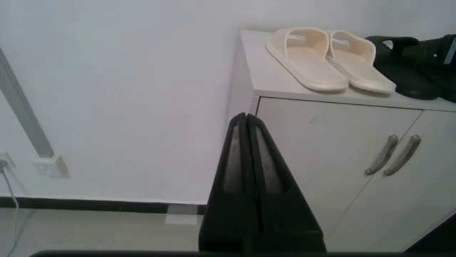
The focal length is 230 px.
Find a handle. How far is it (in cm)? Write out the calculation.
Location: (382, 159)
Edges: (370, 174), (397, 136)
Size in the image = sqrt((397 - 370)**2 + (174 - 136)**2) = 47 px
True size ~ 9.1 cm
Distance = focal length * true size / size in the image = 230 * 9.1 / 47 = 44.5 cm
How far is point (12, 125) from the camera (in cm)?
71.8
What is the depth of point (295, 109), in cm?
35.9
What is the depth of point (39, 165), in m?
0.792
